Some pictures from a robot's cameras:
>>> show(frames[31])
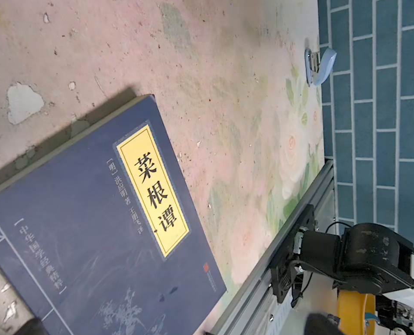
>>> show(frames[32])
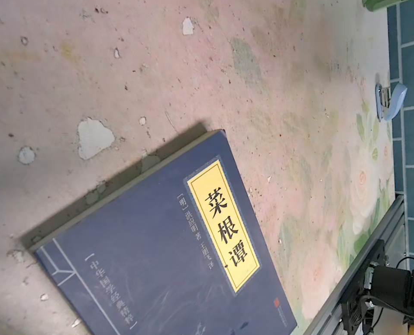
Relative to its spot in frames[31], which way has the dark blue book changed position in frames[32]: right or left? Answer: Right
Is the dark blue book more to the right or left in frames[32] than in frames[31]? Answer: Right
